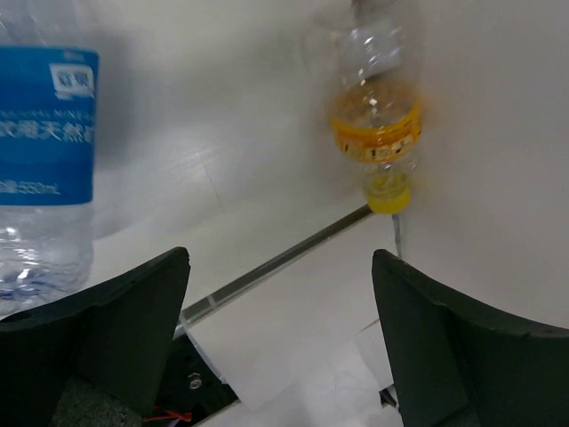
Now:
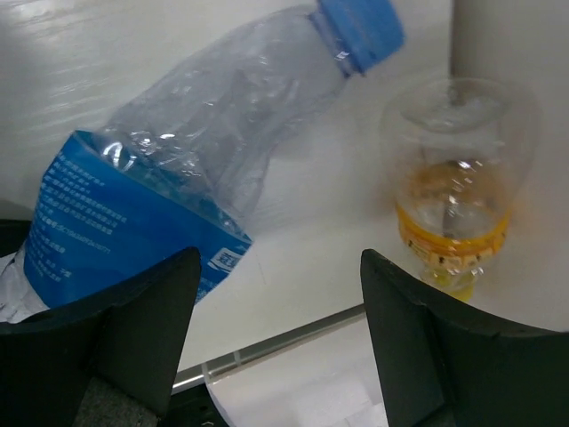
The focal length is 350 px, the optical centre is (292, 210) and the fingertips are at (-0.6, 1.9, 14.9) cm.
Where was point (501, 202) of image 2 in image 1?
[411, 94]
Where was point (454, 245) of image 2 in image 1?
[381, 135]
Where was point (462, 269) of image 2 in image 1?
[392, 161]
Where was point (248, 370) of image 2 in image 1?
[224, 310]
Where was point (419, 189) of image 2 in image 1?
[345, 101]
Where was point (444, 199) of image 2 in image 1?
[366, 103]
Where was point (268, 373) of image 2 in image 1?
[245, 313]
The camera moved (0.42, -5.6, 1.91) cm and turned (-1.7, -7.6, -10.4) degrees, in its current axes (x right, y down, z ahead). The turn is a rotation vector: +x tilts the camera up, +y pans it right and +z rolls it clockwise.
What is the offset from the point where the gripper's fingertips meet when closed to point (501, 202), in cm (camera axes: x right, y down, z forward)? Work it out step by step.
In image 1: (411, 94)
Lens distortion: small
Without the rotation = (411, 94) rotated by (1.7, 7.6, 10.4) degrees = (489, 104)
Disparity in y = 104 − 202 = -98 px
Pixels from centre = 104 − 210 = -106 px
Depth = (focal length × move down − pixels from centre × move ahead) ÷ disparity = (350 × (-5.6) − (-106) × 1.91) ÷ (-98) = (-1960 − (-202.46)) ÷ (-98) = -1757.54 ÷ (-98) = 17.9 cm
Right of the camera ≈ 10.8 cm
Down from the camera ≈ -0.4 cm
From the fingertips = (right, down, depth) − fingertips = (10.8, -0.4, 17.9) − (-0.6, 1.9, 14.9) = (11.4, -2.3, 3.0) cm
If I closed now, would that point be between the fingertips? no
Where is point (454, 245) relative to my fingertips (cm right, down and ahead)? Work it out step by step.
In image 1: (381, 135)
Lens distortion: small
Without the rotation = (381, 135) rotated by (1.7, 7.6, 10.4) degrees = (447, 143)
Disparity in y = 143 − 245 = -102 px
Pixels from centre = 143 − 210 = -67 px
Depth = (focal length × move down − pixels from centre × move ahead) ÷ disparity = (350 × (-5.6) − (-67) × 1.91) ÷ (-102) = (-1960 − (-127.97)) ÷ (-102) = -1832.03 ÷ (-102) = 18.0 cm
Right of the camera = (x − centre x) × depth ÷ focal length = (454 − 292) × 18.0 ÷ 350 = 8.3 cm
Down from the camera = (y − centre y) × depth ÷ focal length = (245 − 210) × 18.0 ÷ 350 = 1.8 cm
From the fingertips = (right, down, depth) − fingertips = (8.3, 1.8, 18.0) − (-0.6, 1.9, 14.9) = (8.9, -0.1, 3.1) cm
If I closed now, would that point be between the fingertips? no
